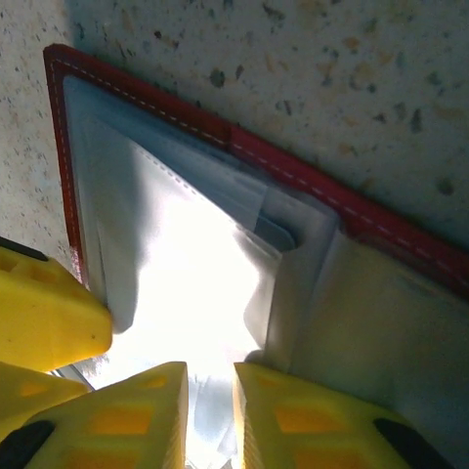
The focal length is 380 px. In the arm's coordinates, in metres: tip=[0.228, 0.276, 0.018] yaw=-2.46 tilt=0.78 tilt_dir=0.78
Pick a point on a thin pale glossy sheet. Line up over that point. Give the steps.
Thin pale glossy sheet: at (185, 283)
Spot straight below the gripper: (226, 367)
Offset right in the image ≈ -0.013 m
Offset up in the image ≈ 0.020 m
Image right, in the arm's axes = (cos(yaw), sin(yaw)) = (cos(-2.46), sin(-2.46)) = (-0.777, -0.630)
Image up, in the arm's axes = (-sin(yaw), cos(yaw)) = (0.630, -0.777)
Move = offset right × image right + offset up × image up = -0.013 × (-0.777, -0.630) + 0.020 × (0.630, -0.777) = (0.023, -0.007) m
Target = tip + move = (0.228, 0.276) + (0.023, -0.007) = (0.251, 0.269) m
Distance to move = √(0.023² + (-0.007)²) = 0.024 m
Lined up before moving (within 0.02 m)? 0.024 ≥ 0.02, so no
